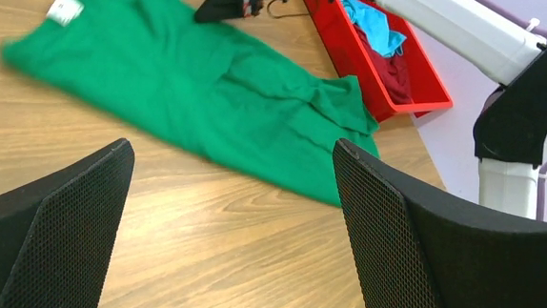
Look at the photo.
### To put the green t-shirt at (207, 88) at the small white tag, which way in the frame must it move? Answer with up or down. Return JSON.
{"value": "up"}

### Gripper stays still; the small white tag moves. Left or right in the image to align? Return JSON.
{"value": "right"}

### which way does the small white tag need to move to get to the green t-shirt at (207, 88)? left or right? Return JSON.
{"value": "right"}

